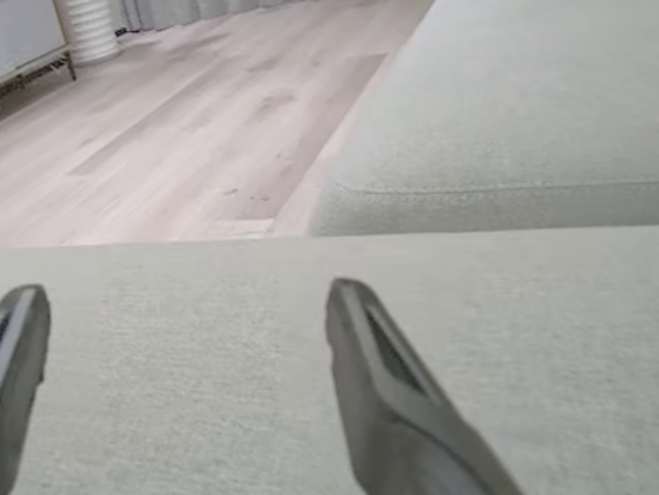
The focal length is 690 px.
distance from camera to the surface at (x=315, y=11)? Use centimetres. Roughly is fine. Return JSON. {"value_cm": 327}
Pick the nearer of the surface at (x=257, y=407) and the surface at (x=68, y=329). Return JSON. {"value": "surface at (x=257, y=407)"}
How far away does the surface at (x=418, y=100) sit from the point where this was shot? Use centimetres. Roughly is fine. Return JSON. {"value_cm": 71}
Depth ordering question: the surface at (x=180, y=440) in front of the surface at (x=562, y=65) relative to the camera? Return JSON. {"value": true}
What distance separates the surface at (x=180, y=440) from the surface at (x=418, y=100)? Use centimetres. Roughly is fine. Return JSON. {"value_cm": 51}
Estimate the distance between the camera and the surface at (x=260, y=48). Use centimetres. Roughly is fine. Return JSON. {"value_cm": 282}
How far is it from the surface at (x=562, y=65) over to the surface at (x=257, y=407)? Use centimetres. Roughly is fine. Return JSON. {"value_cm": 53}
